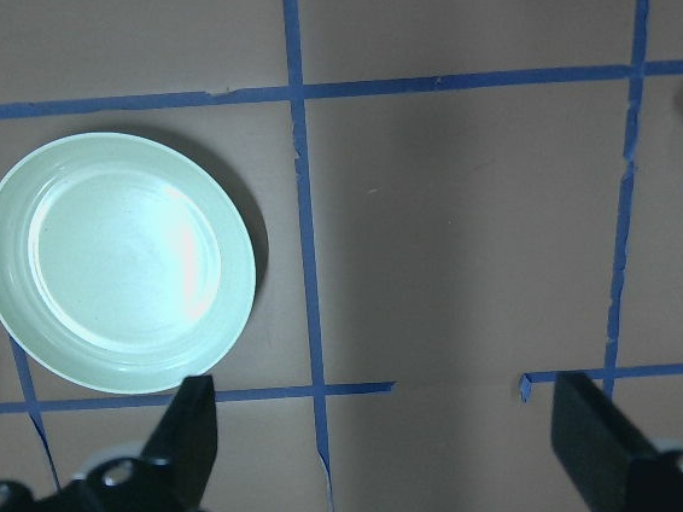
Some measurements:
How far from the spot at <238, 86> is the spot at <565, 418>? Measure in cm.
Answer:
32.7 cm
How far from the spot at <591, 289> is the spot at <142, 132>? Measure in cm.
Answer:
35.9 cm
How far from the spot at <447, 248> is the spot at <444, 348>? Measure in cm.
Answer:
8.4 cm
Let me know the depth of the spot at <142, 132>. Measure in cm.
Answer:
40.3 cm
How far away does the spot at <447, 248> sit from the point where this was shot? Measure in cm.
Answer:
43.0 cm
Which one's nearer, the spot at <238, 86> or the spot at <444, 348>?
Answer:
The spot at <238, 86>
